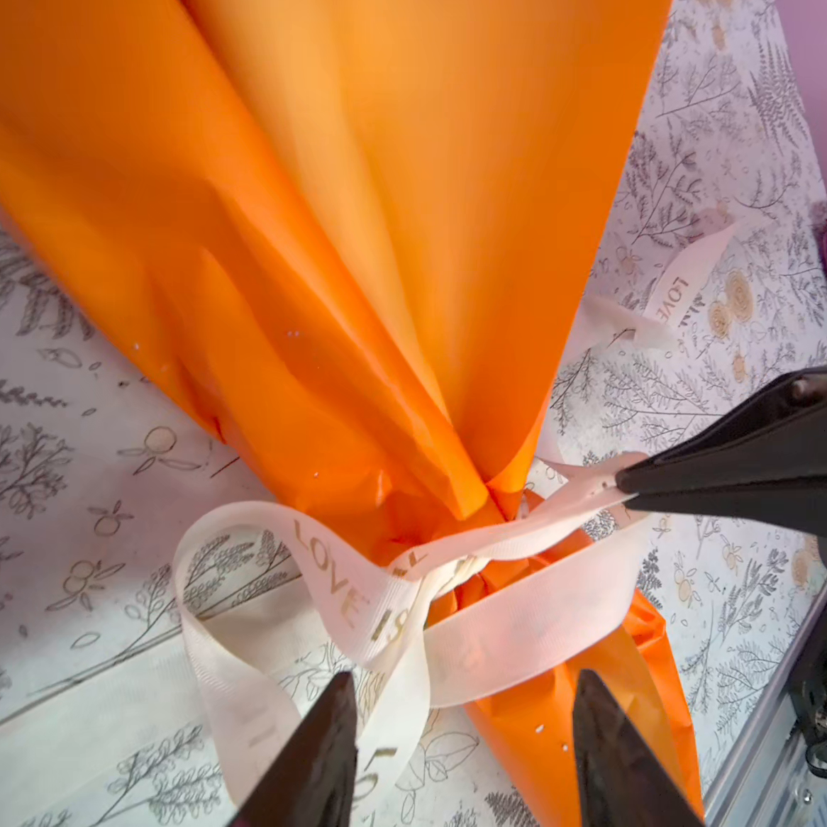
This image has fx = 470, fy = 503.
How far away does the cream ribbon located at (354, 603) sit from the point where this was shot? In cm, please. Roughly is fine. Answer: 13 cm
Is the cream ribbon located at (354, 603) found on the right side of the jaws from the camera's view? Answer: no
